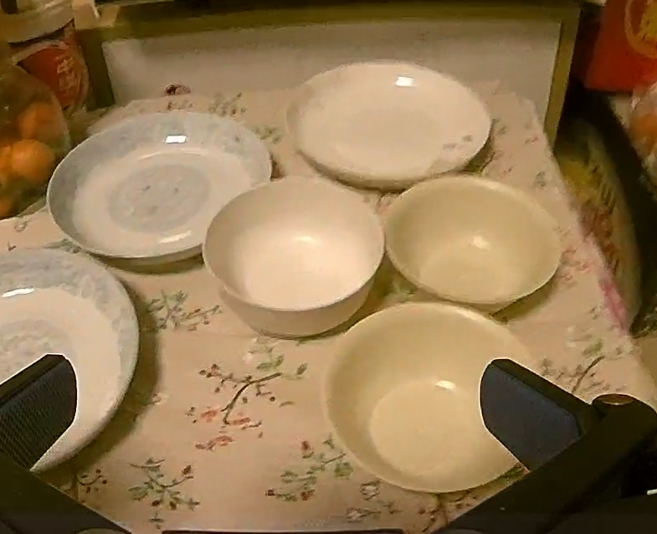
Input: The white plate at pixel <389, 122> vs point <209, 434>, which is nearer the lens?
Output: Point <209, 434>.
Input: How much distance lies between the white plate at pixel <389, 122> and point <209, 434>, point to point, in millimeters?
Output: 312 mm.
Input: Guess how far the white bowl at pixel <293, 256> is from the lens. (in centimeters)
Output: 42.1 cm.
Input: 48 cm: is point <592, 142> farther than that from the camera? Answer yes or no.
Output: Yes.
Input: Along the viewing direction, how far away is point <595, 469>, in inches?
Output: 2.8 in.
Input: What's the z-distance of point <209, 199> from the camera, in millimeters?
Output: 463 mm.
